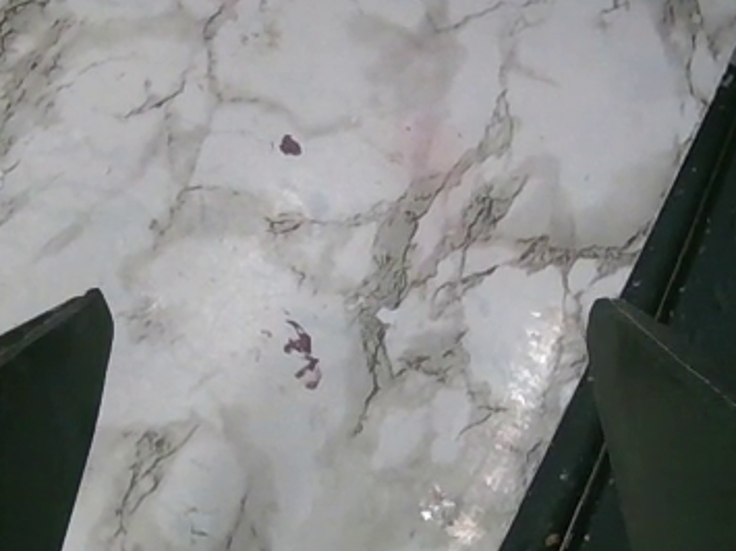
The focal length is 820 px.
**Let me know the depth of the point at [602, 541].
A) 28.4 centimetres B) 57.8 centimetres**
A

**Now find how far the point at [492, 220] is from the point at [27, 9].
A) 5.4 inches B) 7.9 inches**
B

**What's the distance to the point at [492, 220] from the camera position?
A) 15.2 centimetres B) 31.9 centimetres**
B

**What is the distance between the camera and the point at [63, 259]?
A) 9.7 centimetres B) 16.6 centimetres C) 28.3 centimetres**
C

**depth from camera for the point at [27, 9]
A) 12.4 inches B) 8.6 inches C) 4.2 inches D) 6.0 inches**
A

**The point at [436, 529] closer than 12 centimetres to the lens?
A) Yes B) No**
B

